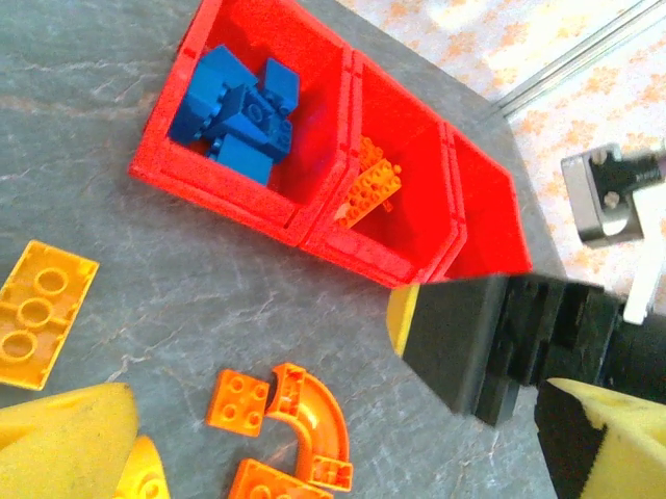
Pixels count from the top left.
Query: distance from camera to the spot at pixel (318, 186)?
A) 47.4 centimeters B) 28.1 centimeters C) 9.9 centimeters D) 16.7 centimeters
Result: B
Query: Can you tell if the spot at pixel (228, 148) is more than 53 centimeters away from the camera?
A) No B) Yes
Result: A
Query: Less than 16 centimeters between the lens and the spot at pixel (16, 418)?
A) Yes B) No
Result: A
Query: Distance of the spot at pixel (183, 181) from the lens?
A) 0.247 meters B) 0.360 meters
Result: A
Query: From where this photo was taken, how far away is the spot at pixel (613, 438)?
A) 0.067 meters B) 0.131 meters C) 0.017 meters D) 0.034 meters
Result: A
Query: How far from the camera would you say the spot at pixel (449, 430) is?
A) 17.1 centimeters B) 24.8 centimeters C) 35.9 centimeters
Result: C
